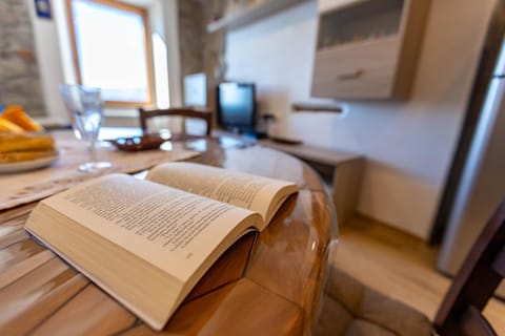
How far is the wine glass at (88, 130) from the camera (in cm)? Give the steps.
Opposite edges: (78, 84), (97, 170)
Actual size ~ 22.8 cm
Size in the image = sqrt((97 - 78)**2 + (170 - 84)**2) = 88 px
Focal length ~ 210 px
Depth = focal length * actual size / size in the image = 210 * 22.8 / 88 = 54.4 cm
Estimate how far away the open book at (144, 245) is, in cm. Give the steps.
Opposite edges: (148, 325), (293, 182)
Actual size ~ 22.7 cm
Size in the image = sqrt((293 - 148)**2 + (325 - 182)**2) = 204 px
Depth = focal length * actual size / size in the image = 210 * 22.7 / 204 = 23.4 cm
